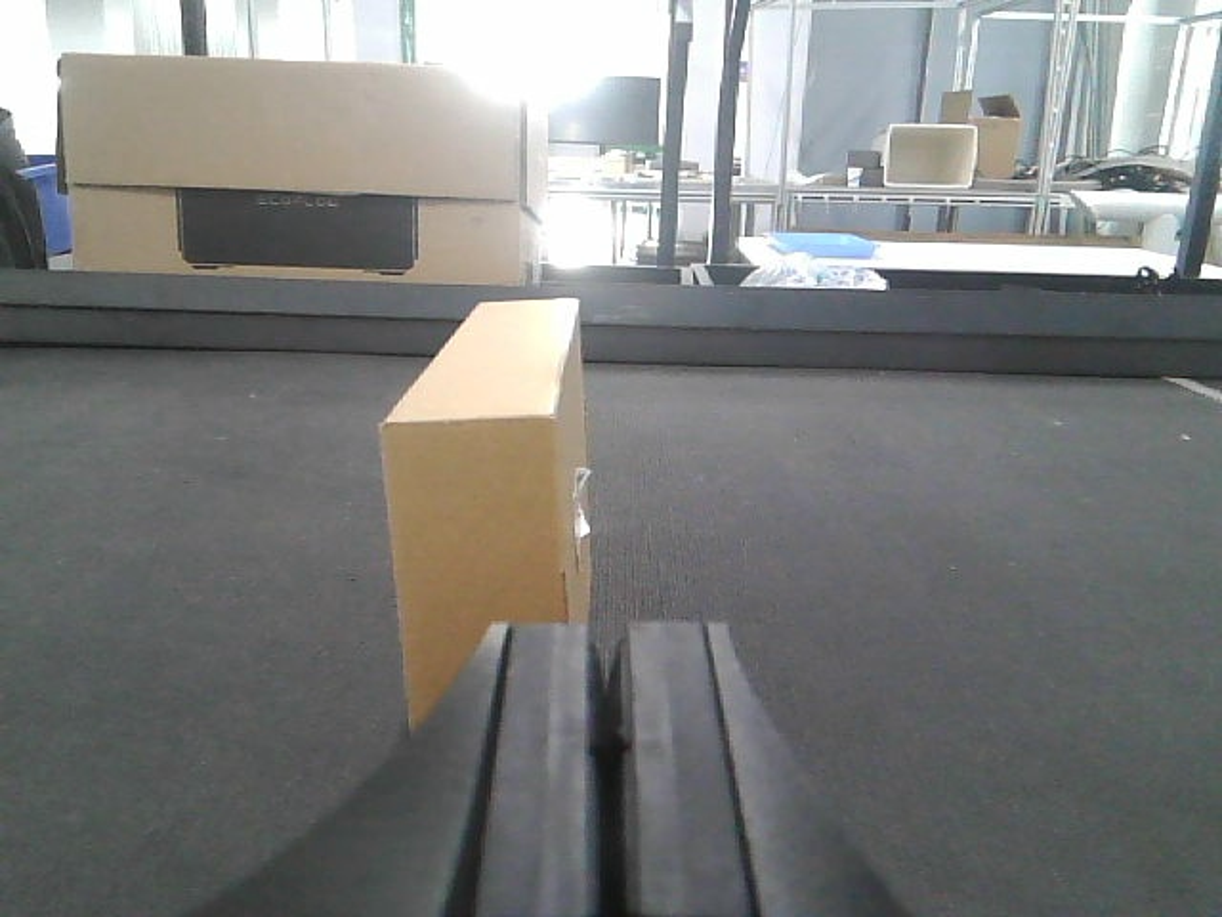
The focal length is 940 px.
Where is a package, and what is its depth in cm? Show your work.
Position in the image: (210, 163)
Endpoints: (298, 275), (306, 61)
Span in pixels = sqrt((306 - 298)**2 + (275 - 61)**2) = 214 px
Real span ~ 21.0 cm
Depth = focal length * real span / span in pixels = 940 * 21.0 / 214 = 92.2 cm
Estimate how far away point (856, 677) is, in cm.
42.8
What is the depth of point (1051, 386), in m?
0.933
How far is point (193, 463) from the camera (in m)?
0.673
